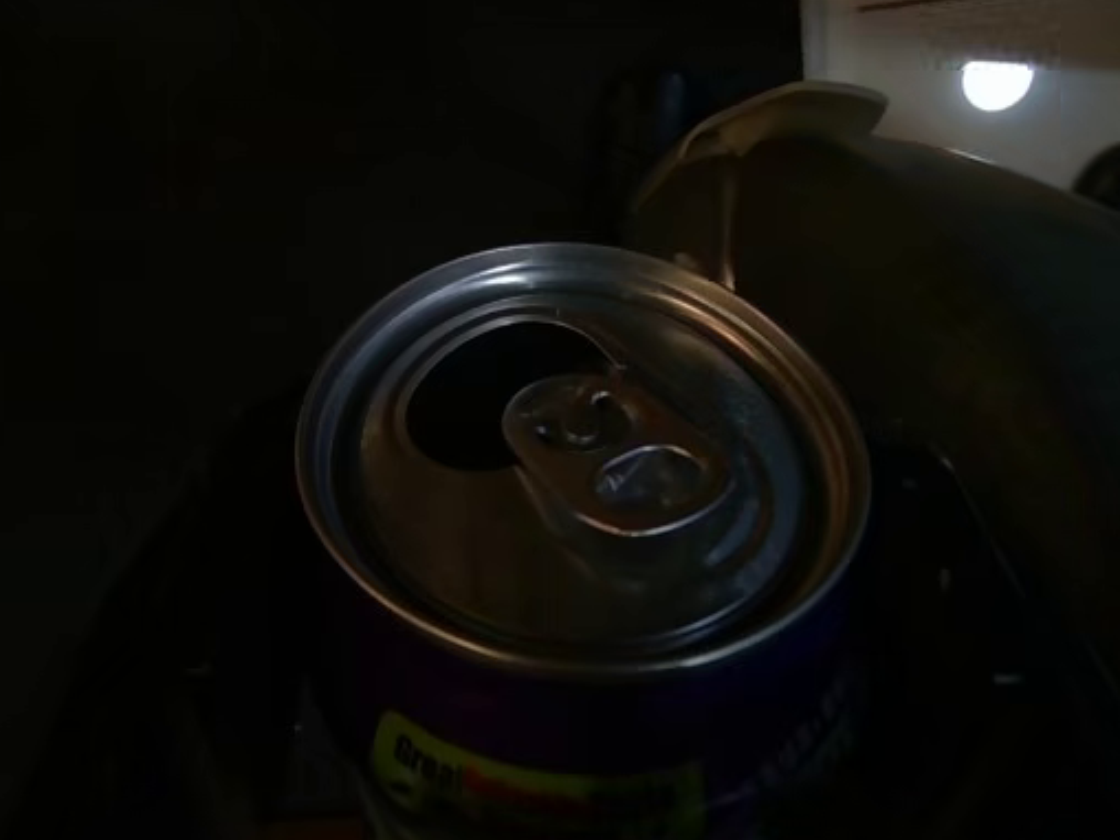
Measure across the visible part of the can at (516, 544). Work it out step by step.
True size ≈ 4.4 cm
Edges: (324, 544), (859, 544)
Size in pixels = 859 - 324 = 535 px
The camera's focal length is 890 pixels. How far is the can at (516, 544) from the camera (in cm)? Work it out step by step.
Depth = focal length * true size / size in pixels = 890 * 4.4 / 535 = 7.3 cm
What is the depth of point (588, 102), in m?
0.520
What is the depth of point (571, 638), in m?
0.067
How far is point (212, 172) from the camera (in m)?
0.537
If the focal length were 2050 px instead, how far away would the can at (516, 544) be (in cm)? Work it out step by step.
Depth = focal length * true size / size in pixels = 2050 * 4.4 / 535 = 16.9 cm
